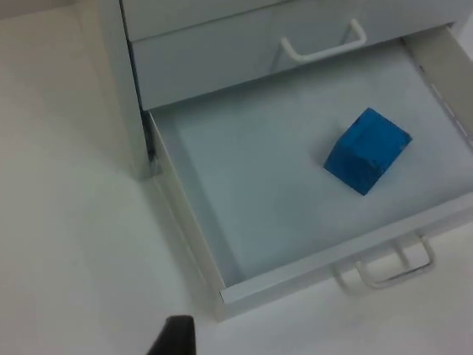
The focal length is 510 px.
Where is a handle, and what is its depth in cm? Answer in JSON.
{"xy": [354, 45], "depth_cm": 42.6}
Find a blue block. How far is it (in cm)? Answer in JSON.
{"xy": [364, 153], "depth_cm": 45.5}
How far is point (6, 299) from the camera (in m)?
0.452
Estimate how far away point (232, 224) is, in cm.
47.9
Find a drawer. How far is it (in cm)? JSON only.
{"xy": [268, 222], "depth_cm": 48.1}
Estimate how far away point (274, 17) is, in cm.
39.2
